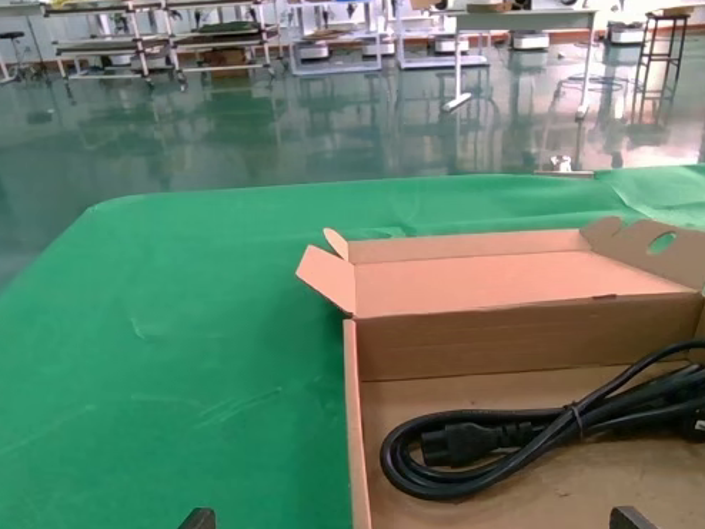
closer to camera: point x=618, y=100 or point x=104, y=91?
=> From the camera's viewpoint, the closer of point x=618, y=100 and point x=104, y=91 is point x=618, y=100.
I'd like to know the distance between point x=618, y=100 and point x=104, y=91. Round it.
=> Point x=104, y=91 lies at a distance from point x=618, y=100 of about 14 ft.
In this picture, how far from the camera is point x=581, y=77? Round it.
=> In camera coordinates, point x=581, y=77 has a depth of 15 ft.
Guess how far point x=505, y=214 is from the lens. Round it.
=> In this image, the depth of point x=505, y=214 is roughly 2 ft.
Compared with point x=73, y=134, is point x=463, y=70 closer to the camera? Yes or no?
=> no
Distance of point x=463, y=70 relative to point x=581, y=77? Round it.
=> Measured in 3D, the distance from point x=581, y=77 to point x=463, y=70 is 3 ft.
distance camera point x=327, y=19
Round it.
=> The distance between the lens and point x=327, y=19 is 16 ft.
